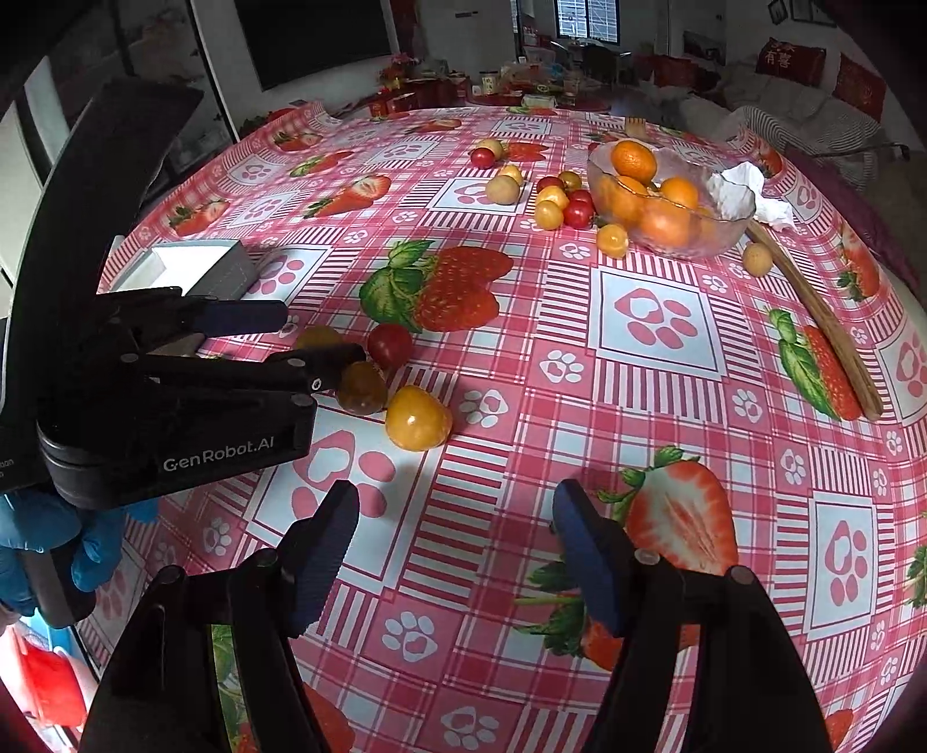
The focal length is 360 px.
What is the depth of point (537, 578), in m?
0.109
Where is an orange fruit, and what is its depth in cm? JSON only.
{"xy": [632, 160], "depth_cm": 19.1}
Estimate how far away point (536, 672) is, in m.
0.090
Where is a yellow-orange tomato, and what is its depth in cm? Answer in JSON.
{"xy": [420, 421], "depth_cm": 12.6}
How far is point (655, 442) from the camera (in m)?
0.129
